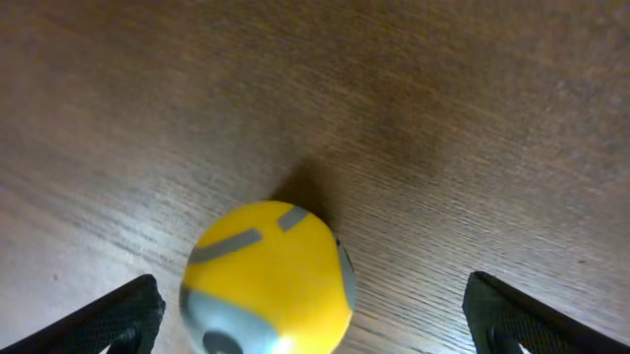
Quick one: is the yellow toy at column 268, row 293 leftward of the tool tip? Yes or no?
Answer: yes
